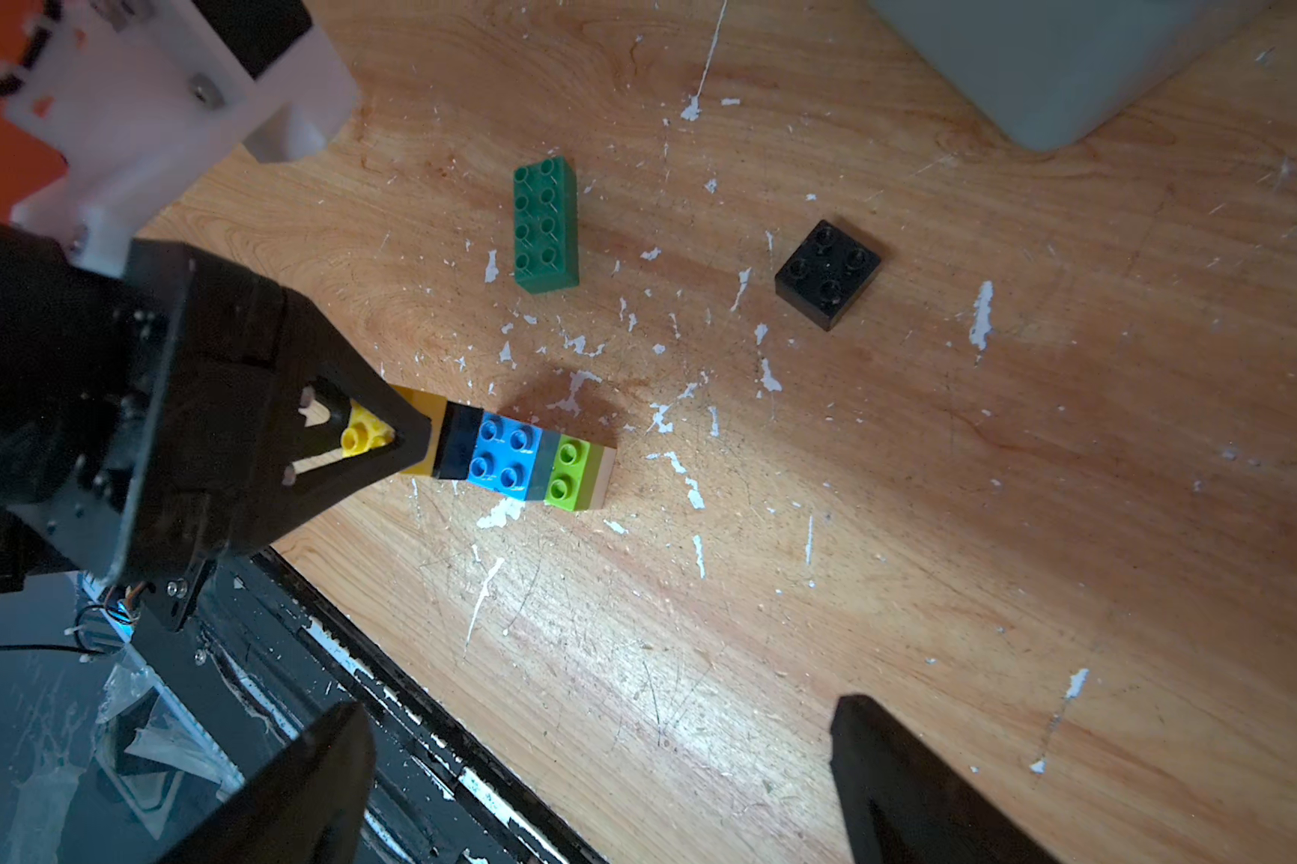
Would the square black brick near [833, 263] go between two walls 0.5 inches apart?
no

How wide is the dark green brick near [548, 260] from the gripper's point of view (inches)?
1.4

Give me the depth of the square black brick near [833, 263]. Answer in inches.
8.8

